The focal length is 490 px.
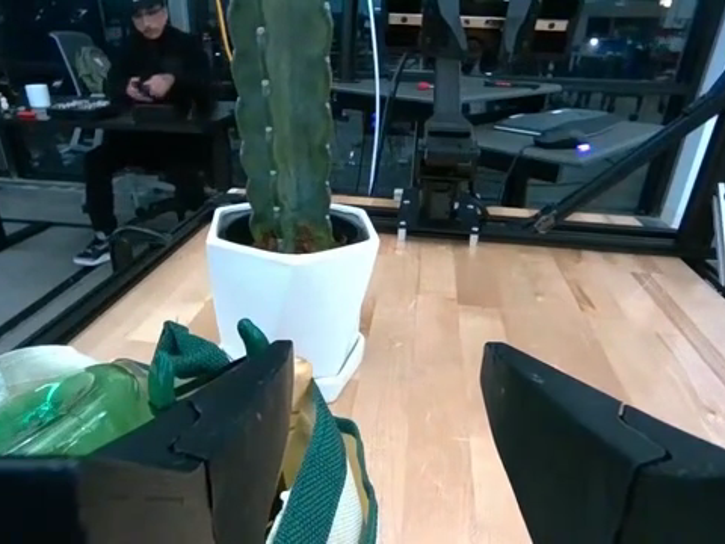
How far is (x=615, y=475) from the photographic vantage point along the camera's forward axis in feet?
0.209

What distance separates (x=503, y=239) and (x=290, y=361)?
0.681 metres

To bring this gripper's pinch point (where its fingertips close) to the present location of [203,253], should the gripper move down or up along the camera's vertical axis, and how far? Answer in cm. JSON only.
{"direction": "up", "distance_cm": 4.6}

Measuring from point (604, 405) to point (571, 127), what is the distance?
1.253 meters

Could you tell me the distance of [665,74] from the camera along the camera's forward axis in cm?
316.9

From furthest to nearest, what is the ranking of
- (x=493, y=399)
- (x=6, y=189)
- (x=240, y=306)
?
(x=6, y=189) → (x=240, y=306) → (x=493, y=399)

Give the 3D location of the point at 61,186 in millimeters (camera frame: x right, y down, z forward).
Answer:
(-2194, -621, 3445)

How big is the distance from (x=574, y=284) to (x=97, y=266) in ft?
7.863

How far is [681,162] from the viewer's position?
315.2 cm

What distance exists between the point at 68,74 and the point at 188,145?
4.079 feet

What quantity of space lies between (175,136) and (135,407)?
228.4 centimetres

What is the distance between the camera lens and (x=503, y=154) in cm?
105.5

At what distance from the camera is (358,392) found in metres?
0.424

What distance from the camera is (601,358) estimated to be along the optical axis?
0.484m

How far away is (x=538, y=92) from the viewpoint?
1388 mm

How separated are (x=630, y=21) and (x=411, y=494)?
3619mm

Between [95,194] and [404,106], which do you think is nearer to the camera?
[404,106]

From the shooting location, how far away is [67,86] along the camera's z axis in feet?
10.051

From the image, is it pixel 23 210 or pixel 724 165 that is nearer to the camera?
pixel 724 165

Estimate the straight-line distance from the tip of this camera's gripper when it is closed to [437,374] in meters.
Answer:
0.356

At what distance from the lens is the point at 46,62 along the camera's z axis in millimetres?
3068

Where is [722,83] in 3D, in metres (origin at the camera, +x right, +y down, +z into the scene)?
(0.449, -0.235, 0.626)

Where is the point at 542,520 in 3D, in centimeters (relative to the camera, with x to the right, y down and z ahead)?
(3.0, 4.1, 8.2)

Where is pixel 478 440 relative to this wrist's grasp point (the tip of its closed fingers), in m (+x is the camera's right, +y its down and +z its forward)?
(0.084, 0.111, 0.271)

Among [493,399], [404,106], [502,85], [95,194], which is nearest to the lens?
[493,399]

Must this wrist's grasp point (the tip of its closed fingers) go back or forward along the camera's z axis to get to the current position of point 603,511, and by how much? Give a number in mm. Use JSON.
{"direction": "back", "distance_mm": 43}
